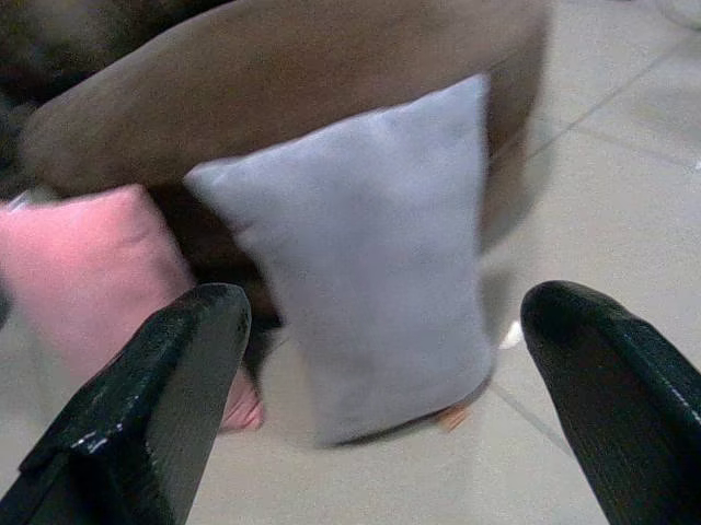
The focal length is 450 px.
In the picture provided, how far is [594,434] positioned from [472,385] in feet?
1.688

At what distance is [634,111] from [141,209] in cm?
98.5

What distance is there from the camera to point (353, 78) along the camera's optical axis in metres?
0.472

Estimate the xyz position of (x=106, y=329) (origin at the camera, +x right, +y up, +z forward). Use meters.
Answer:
(-0.271, -0.074, 0.492)

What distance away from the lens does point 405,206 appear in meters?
0.396

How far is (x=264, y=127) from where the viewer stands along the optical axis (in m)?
0.467

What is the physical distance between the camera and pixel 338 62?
48.1 centimetres

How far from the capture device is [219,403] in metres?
0.088

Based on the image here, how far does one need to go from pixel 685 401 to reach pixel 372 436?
0.584m

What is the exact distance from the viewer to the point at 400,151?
0.396 metres

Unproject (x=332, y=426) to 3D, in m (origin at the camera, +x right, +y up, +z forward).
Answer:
(-0.024, -0.205, 0.560)

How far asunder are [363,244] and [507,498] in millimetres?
361

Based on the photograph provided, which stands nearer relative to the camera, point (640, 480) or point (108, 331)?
point (640, 480)

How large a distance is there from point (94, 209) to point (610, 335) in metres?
0.500

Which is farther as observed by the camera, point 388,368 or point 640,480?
point 388,368

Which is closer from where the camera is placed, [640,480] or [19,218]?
[640,480]

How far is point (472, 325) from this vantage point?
19.96 inches

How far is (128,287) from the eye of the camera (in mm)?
472

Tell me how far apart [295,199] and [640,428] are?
0.345m

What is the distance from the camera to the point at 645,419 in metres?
0.064

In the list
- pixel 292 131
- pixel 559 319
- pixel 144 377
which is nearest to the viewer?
pixel 144 377

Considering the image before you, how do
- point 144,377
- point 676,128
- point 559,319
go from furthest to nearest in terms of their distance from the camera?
point 676,128 → point 559,319 → point 144,377

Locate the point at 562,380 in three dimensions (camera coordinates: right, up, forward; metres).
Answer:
(0.042, -0.024, 0.089)
